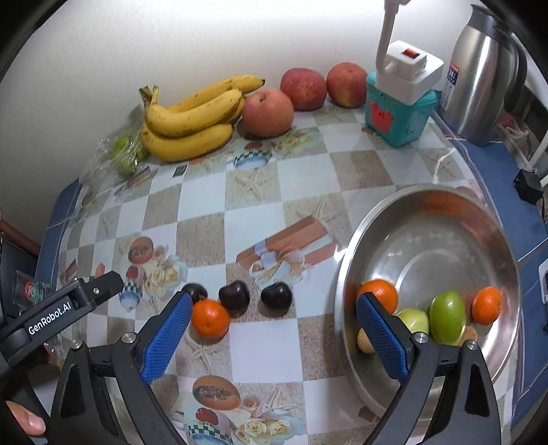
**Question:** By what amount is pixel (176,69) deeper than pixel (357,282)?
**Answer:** 96 mm

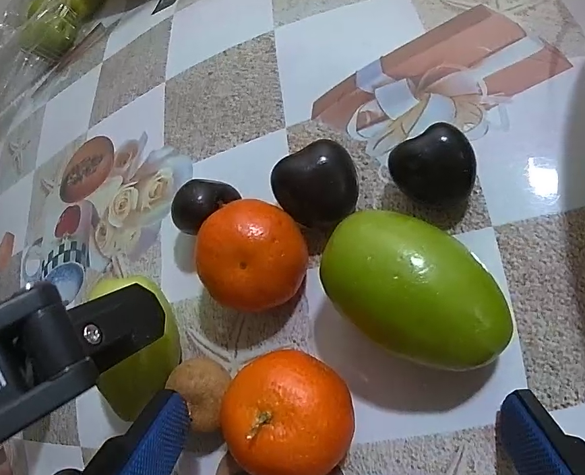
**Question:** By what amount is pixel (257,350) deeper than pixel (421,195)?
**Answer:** 23 mm

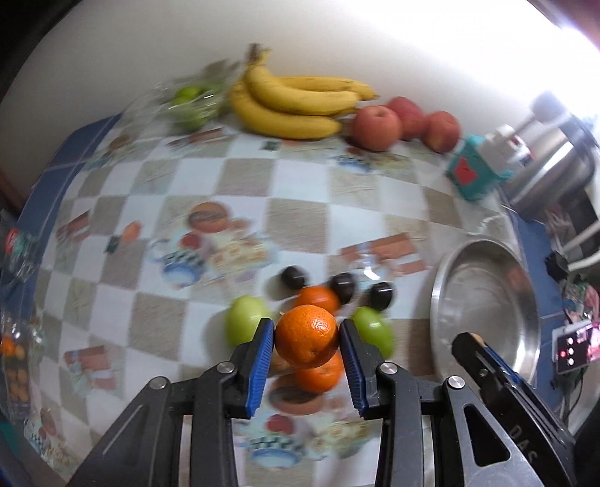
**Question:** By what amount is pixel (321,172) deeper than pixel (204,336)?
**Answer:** 76 mm

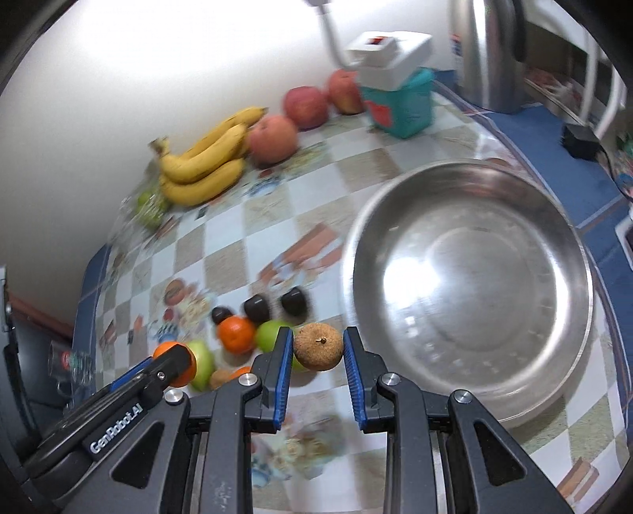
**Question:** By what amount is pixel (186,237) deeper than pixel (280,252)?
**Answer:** 74 mm

